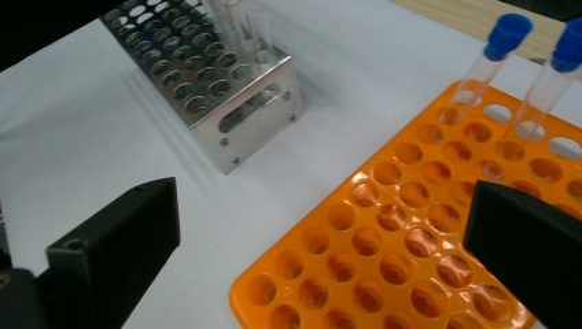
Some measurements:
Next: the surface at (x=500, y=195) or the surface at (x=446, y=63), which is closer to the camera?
surface at (x=500, y=195)

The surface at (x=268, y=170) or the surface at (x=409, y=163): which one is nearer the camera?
surface at (x=409, y=163)

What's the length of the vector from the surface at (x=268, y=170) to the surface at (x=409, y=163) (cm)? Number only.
12.8

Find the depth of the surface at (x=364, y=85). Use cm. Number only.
31.2

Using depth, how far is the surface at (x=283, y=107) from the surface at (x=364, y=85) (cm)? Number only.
9.5

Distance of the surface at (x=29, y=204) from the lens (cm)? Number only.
32.0

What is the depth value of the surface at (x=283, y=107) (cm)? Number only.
28.0

